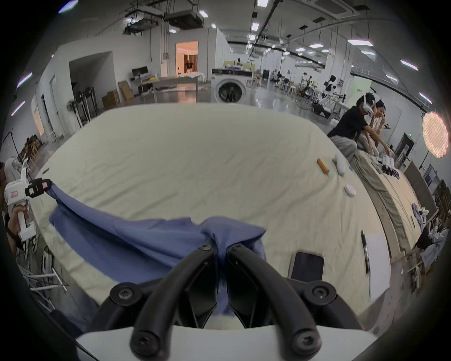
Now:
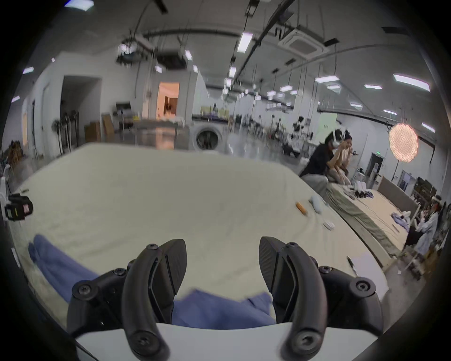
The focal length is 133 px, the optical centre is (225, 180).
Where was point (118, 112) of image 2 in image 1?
[135, 77]
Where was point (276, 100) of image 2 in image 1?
[306, 57]
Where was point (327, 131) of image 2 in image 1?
[360, 95]
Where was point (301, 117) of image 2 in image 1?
[333, 76]
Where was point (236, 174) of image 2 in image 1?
[256, 123]
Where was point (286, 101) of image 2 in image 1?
[317, 59]
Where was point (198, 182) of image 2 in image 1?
[214, 131]
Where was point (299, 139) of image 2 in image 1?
[330, 98]
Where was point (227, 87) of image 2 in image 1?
[251, 42]
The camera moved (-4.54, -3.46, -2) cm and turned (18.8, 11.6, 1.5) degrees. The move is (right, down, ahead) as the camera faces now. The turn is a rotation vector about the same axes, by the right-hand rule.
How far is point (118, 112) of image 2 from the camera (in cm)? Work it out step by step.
In image 1: (135, 77)
Lens distortion: too large to triangulate
Depth ~ 391.8 cm
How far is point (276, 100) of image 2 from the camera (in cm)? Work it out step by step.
In image 1: (306, 57)
Lens distortion: too large to triangulate
Depth ~ 681.0 cm
